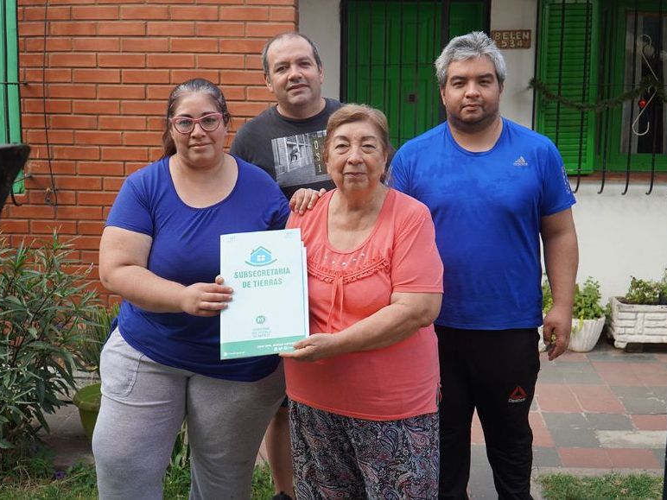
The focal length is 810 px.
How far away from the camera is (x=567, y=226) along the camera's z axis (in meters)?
3.01

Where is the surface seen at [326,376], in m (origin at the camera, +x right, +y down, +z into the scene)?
(-0.02, 0.40, 2.55)

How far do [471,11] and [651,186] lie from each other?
6.44 feet

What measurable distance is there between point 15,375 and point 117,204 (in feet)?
4.97

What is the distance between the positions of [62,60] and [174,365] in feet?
10.1

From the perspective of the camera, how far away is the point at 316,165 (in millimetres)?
3205

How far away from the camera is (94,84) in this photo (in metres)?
5.10

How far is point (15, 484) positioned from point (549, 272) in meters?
2.71

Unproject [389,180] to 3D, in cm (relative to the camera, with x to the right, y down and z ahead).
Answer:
(19, -23, 276)

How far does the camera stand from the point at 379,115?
2.59m

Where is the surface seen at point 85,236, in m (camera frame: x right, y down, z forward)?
(-1.60, -0.09, 5.25)

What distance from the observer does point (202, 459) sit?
2.87m

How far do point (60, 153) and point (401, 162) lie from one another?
299 centimetres

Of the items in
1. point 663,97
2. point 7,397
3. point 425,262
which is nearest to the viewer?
point 425,262

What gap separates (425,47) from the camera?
6.37 meters

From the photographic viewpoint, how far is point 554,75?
20.6ft

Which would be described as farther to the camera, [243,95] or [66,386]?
[243,95]

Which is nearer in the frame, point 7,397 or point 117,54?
point 7,397

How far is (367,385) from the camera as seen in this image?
2512mm

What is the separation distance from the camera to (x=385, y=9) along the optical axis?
615 centimetres

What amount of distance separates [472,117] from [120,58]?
9.69ft

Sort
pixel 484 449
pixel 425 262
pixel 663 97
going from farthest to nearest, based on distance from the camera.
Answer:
1. pixel 663 97
2. pixel 484 449
3. pixel 425 262
